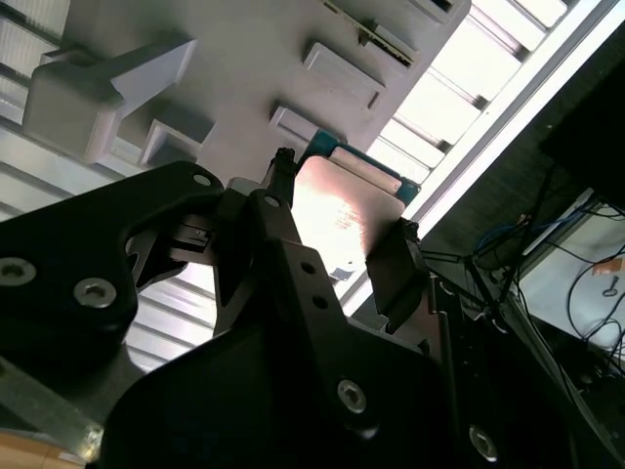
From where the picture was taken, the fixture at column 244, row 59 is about 26 centimeters away.
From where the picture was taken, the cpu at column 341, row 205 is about 15 centimeters away.
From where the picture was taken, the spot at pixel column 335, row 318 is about 8 centimeters away.
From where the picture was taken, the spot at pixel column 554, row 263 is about 125 centimeters away.
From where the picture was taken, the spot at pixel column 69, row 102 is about 14 centimeters away.
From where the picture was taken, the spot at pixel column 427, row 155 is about 31 centimeters away.
